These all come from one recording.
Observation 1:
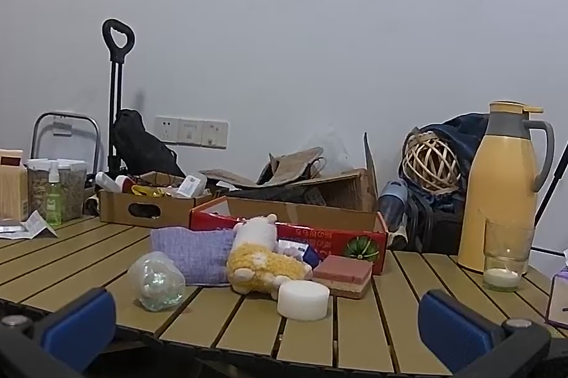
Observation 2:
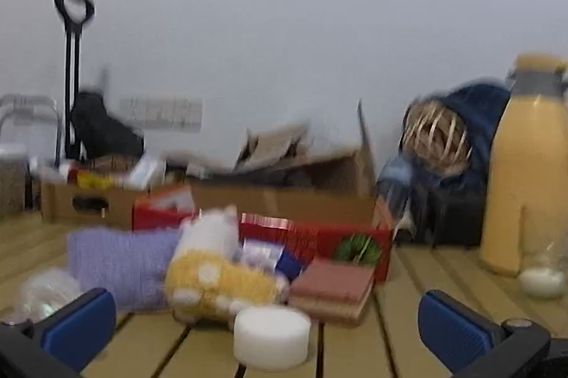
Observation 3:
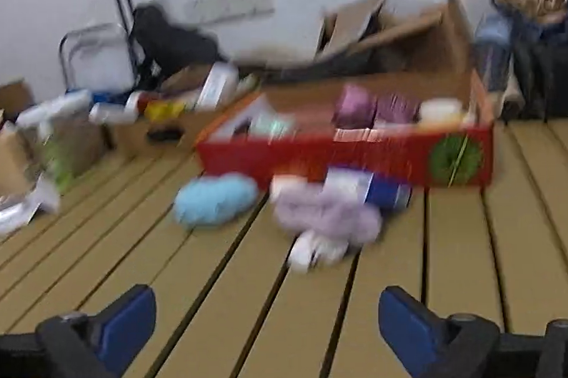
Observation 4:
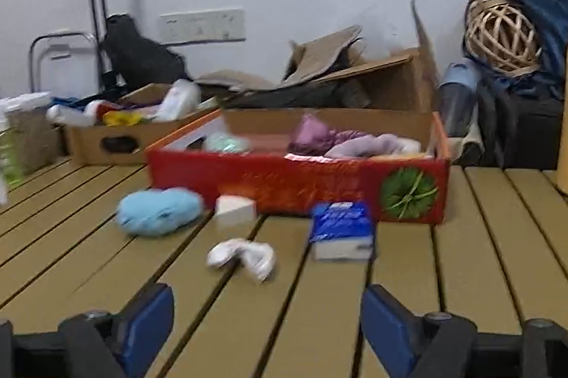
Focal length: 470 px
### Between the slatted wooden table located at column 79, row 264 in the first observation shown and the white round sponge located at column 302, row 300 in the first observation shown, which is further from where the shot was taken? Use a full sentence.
Comparing the white round sponge located at column 302, row 300 in the first observation shown with the slatted wooden table located at column 79, row 264 in the first observation shown, the object at greater depth is the slatted wooden table.

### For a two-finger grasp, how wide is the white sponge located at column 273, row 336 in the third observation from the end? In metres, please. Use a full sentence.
The real-world width of the white sponge located at column 273, row 336 in the third observation from the end is close to 0.059 m.

